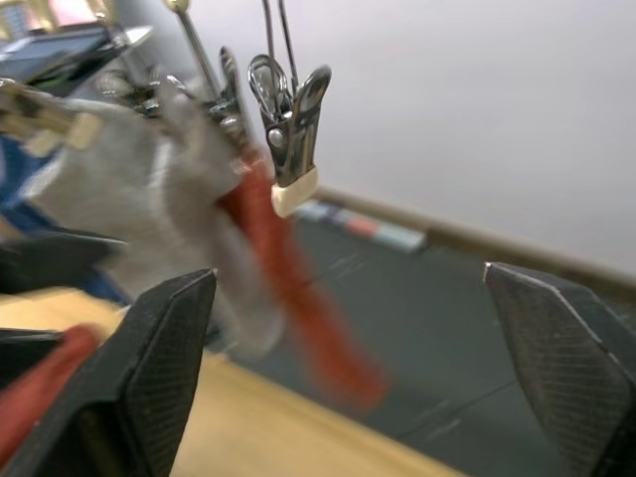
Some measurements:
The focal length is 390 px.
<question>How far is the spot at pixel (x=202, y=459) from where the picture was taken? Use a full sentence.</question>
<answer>In camera coordinates, the spot at pixel (x=202, y=459) has a depth of 29.7 centimeters.</answer>
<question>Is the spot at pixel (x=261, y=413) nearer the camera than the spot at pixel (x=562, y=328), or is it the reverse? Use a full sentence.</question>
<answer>In the depth comparison of the spot at pixel (x=261, y=413) and the spot at pixel (x=562, y=328), the closer one is the spot at pixel (x=562, y=328).</answer>
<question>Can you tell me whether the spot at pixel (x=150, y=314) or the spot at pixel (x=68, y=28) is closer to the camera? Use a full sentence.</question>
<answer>In the depth comparison of the spot at pixel (x=150, y=314) and the spot at pixel (x=68, y=28), the closer one is the spot at pixel (x=150, y=314).</answer>
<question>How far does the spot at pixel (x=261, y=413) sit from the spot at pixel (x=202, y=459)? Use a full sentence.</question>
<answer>The actual distance between the spot at pixel (x=202, y=459) and the spot at pixel (x=261, y=413) is close to 5.5 centimeters.</answer>
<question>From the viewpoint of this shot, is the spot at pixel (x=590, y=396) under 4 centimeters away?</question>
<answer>No.</answer>
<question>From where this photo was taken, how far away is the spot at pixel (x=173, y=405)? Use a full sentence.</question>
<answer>The spot at pixel (x=173, y=405) sits 7.1 centimeters from the camera.</answer>
